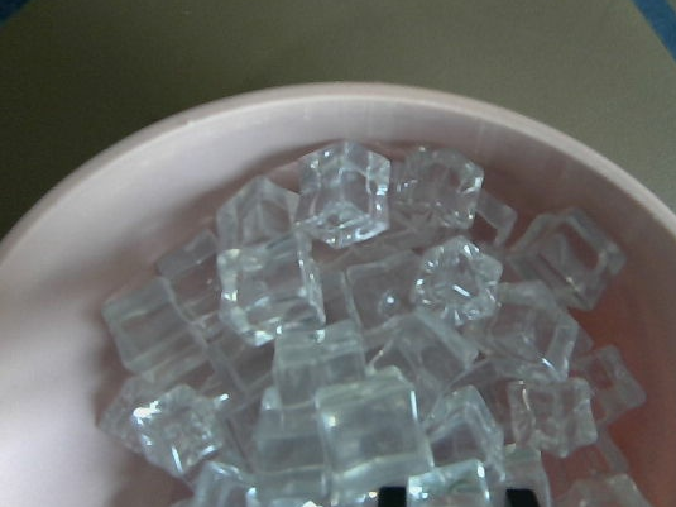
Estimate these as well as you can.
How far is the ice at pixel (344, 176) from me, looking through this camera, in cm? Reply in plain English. It's roughly 16.5 centimeters from the lens.
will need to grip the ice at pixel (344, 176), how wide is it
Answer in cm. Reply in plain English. About 2.5 centimeters across.
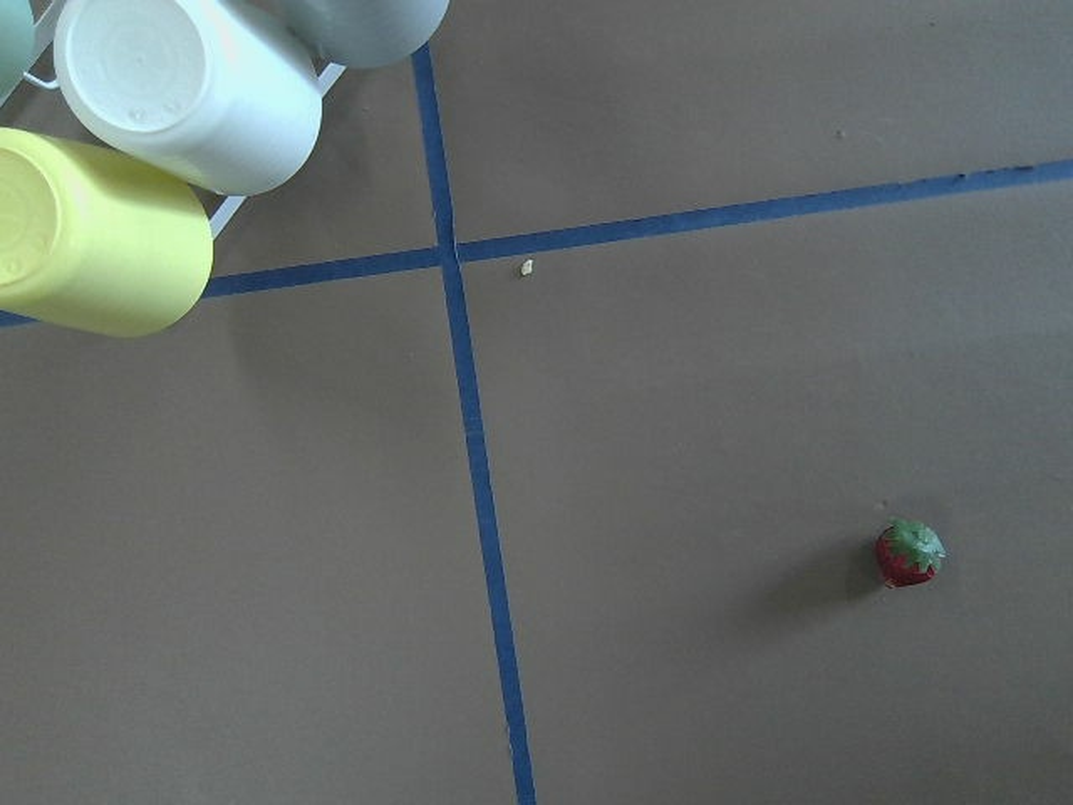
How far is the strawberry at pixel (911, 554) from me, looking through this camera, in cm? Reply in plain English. It's roughly 37.8 centimeters from the lens.
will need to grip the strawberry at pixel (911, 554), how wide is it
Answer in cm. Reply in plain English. About 3.0 centimeters across.
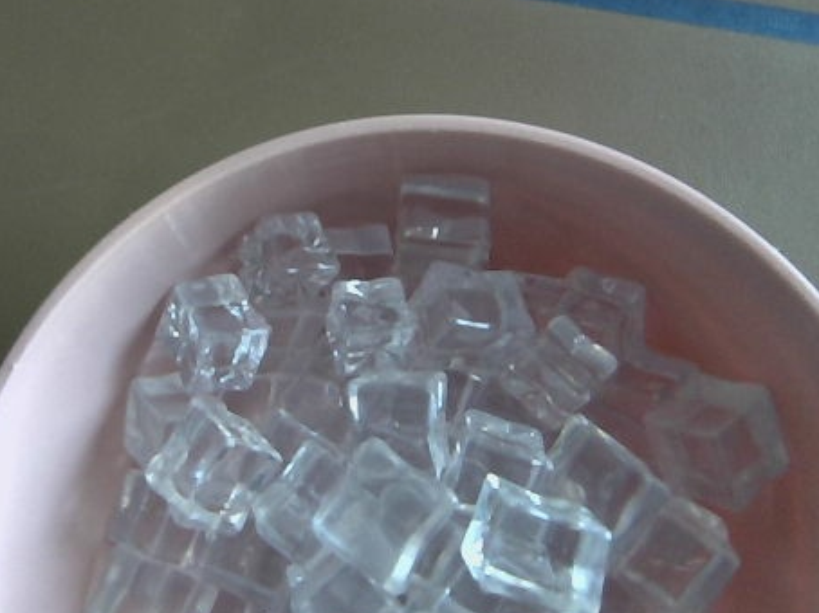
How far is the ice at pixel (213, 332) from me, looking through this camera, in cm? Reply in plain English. It's roughly 21.6 centimeters from the lens.
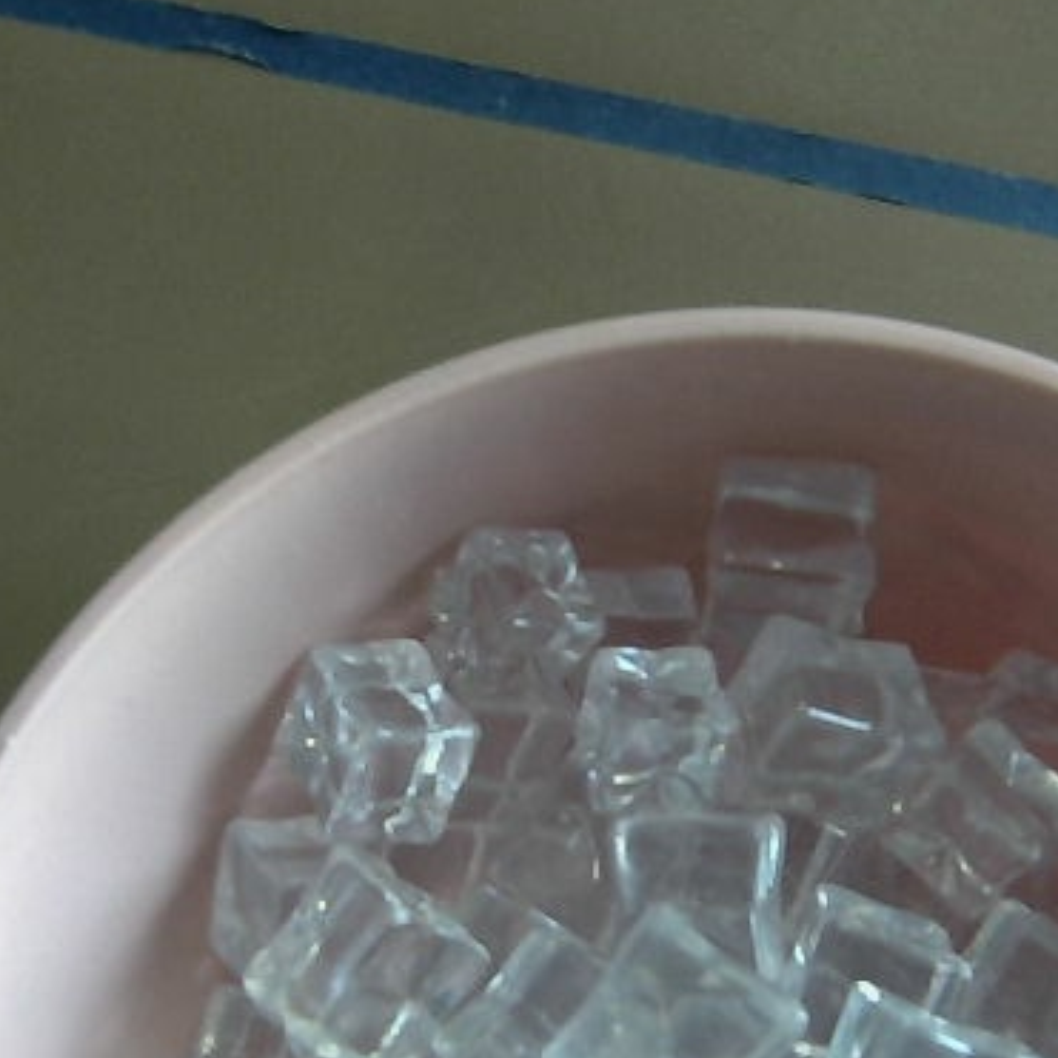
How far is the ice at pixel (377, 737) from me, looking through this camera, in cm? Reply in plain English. It's roughly 19.2 centimeters from the lens.
